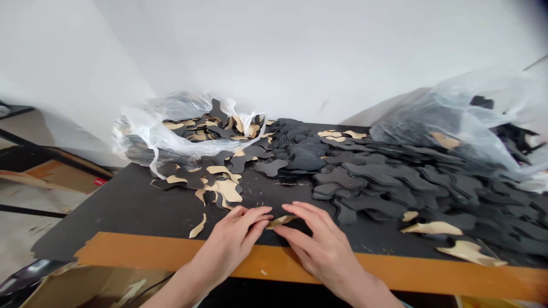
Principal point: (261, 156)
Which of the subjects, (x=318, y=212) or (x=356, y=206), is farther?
(x=356, y=206)

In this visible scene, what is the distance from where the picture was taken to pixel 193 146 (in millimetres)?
301

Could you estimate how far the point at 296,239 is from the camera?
0.599 feet

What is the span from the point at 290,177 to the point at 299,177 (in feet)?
0.081

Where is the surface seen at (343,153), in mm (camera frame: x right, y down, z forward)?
(222, -11, 367)

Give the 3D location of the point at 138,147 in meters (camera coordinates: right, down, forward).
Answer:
(-0.264, -0.026, 0.287)

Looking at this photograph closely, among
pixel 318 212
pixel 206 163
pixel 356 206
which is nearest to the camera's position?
pixel 318 212

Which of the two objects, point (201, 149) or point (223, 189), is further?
point (201, 149)

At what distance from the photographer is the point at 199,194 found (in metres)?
0.288

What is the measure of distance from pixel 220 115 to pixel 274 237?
1.390 feet

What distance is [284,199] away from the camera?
11.87 inches

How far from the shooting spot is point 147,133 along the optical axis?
0.268 metres

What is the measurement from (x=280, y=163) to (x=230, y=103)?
27.9cm

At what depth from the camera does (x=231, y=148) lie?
395mm

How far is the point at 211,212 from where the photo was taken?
276mm

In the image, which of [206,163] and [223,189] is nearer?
[223,189]

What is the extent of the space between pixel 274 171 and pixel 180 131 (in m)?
0.257

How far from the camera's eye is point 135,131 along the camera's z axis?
26.3cm

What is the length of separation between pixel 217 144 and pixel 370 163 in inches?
14.67

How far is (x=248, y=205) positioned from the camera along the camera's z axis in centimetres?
28.7

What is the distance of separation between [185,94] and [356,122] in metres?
0.649

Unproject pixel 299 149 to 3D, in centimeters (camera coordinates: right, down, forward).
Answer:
(10.0, -2.5, 36.6)

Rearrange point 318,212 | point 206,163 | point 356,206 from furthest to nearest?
point 206,163 > point 356,206 > point 318,212
